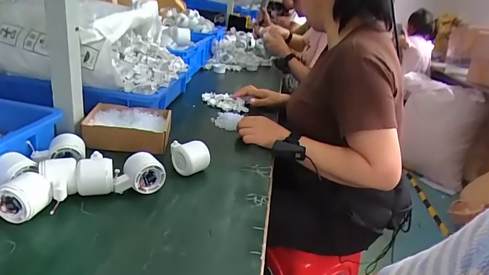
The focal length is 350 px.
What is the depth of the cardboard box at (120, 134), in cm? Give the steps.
Opposite edges: (80, 124), (169, 133)
Real size ≈ 19.7 cm
Size in the image = √((169 - 80)² + (133 - 124)²) = 89 px
Distance = focal length · real size / size in the image = 350 · 19.7 / 89 = 77.5 cm
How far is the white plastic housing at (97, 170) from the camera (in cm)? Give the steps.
Opposite edges: (95, 151), (95, 195)
Real size ≈ 7.2 cm
Size in the image = 195 - 151 = 44 px
Distance = focal length · real size / size in the image = 350 · 7.2 / 44 = 57.3 cm
